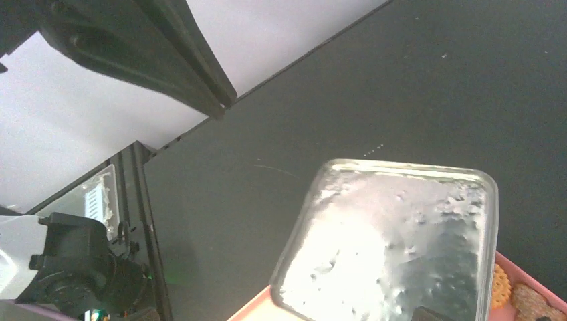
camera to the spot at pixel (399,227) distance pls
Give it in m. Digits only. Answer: 0.28
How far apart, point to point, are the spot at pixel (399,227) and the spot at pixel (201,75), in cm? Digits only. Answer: 24
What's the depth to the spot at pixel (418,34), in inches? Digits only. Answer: 19
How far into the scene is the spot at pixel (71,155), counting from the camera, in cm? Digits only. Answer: 56
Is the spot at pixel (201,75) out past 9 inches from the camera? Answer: no
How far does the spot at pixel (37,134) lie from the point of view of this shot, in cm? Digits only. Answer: 51
